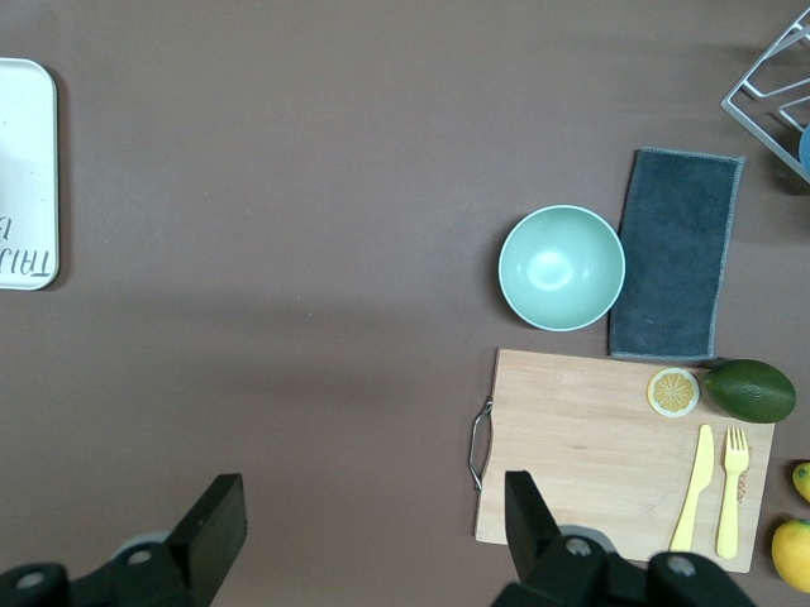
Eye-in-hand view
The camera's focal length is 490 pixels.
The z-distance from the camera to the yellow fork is 56.7 centimetres.
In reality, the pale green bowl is 13.2 centimetres wide.
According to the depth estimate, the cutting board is 57.4 centimetres from the camera.
